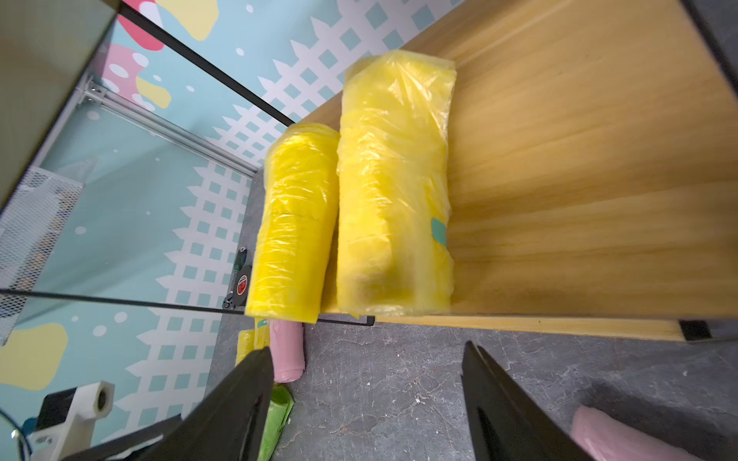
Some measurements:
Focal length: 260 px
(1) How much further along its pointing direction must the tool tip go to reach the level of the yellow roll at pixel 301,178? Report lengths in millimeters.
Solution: Around 106 mm.
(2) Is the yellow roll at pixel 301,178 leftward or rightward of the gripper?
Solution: Left.
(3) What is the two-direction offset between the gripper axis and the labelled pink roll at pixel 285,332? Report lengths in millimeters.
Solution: Left 128 mm, down 245 mm.
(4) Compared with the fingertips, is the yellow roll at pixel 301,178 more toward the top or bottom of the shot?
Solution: Top.
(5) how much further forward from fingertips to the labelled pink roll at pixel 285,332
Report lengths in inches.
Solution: Around 9.3 in.
